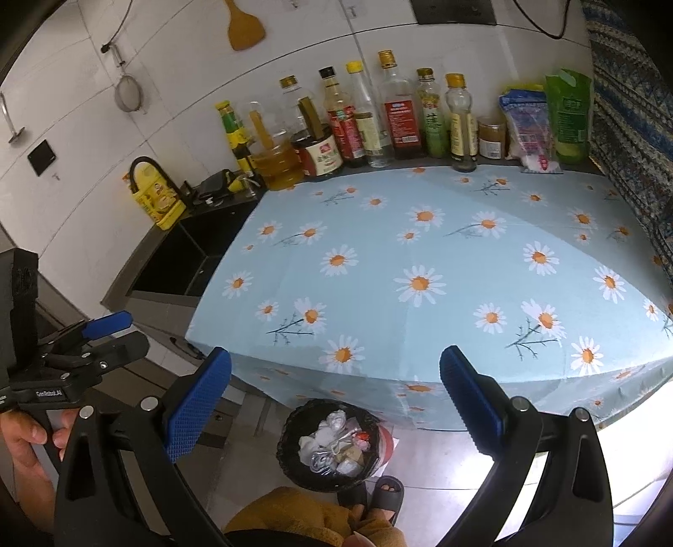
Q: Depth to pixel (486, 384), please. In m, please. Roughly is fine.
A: 0.08m
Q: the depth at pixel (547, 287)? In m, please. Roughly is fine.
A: 0.25m
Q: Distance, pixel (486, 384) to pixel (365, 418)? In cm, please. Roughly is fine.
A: 54cm
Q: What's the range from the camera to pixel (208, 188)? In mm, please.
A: 730mm
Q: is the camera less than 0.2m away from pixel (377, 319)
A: No
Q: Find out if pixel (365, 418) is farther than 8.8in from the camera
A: Yes
